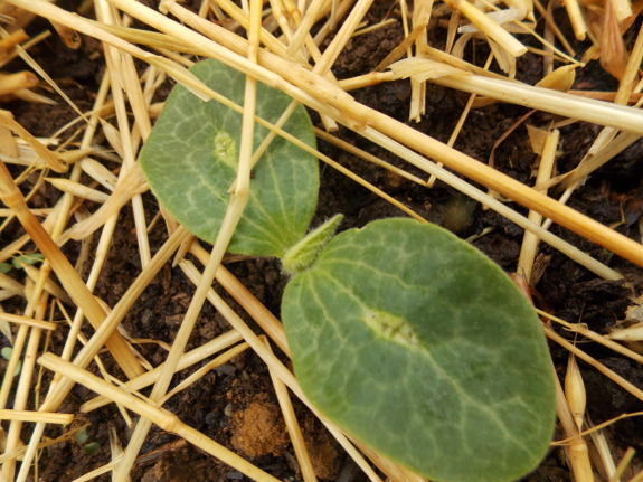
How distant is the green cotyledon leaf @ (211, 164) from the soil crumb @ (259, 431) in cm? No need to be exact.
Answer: about 6 centimeters
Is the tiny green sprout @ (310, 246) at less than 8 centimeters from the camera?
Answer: nope
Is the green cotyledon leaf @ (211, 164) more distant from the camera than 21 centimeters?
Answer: nope
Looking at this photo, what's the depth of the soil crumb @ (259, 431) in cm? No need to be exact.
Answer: about 12 centimeters
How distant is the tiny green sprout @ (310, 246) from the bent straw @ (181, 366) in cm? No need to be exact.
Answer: about 4 centimeters
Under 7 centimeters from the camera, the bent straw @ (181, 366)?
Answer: nope
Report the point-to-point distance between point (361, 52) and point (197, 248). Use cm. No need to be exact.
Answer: about 6 centimeters
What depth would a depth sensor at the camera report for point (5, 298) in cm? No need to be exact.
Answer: about 14 centimeters
